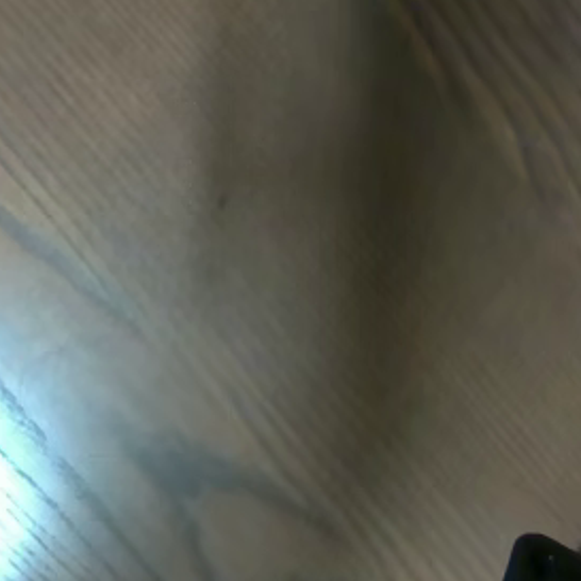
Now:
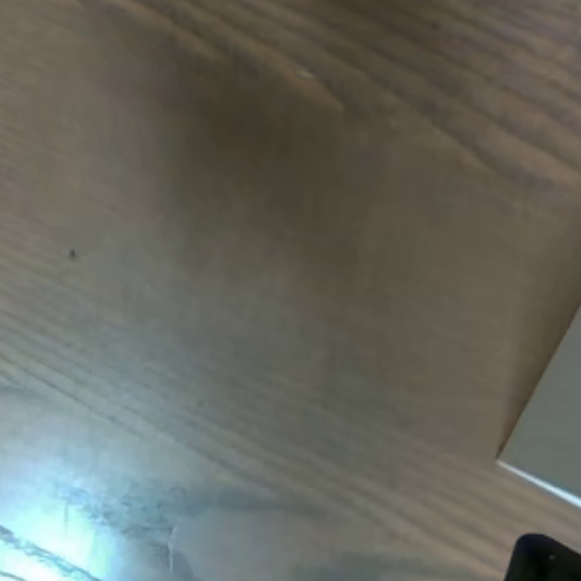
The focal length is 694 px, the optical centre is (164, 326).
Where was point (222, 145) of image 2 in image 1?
[405, 162]
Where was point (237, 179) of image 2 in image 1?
[403, 200]
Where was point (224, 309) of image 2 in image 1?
[337, 315]
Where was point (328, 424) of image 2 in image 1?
[380, 460]
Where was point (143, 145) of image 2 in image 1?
[334, 127]
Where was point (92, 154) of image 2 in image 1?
[283, 112]
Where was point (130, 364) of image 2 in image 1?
[229, 328]
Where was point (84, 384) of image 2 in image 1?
[177, 327]
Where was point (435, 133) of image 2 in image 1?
out of view
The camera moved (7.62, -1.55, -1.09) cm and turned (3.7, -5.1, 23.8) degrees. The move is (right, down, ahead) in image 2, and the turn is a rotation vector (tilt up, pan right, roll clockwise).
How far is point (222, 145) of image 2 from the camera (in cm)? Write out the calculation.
Same point in image 1: (405, 162)
Lens distortion: small
Without the rotation = (405, 162) rotated by (-3.7, 5.1, -23.8) degrees = (390, 107)
Shift in x = 390 - 222 = 168 px
Pixels from centre = 390 - 164 = 226 px
Depth = (focal length * move right - pixels from centre * move ahead) / shift = (694 * 7.62 - 226 * (-1.09)) / 168 = (5288.28 - (-246.34)) / 168 = 5534.62 / 168 = 32.9 cm
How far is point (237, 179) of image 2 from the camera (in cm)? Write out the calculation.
Same point in image 1: (403, 200)
Lens distortion: small
Without the rotation = (403, 200) rotated by (-3.7, 5.1, -23.8) degrees = (404, 142)
Shift in x = 404 - 237 = 167 px
Pixels from centre = 404 - 164 = 240 px
Depth = (focal length * move right - pixels from centre * move ahead) / shift = (694 * 7.62 - 240 * (-1.09)) / 167 = (5288.28 - (-261.6)) / 167 = 5549.88 / 167 = 33.2 cm
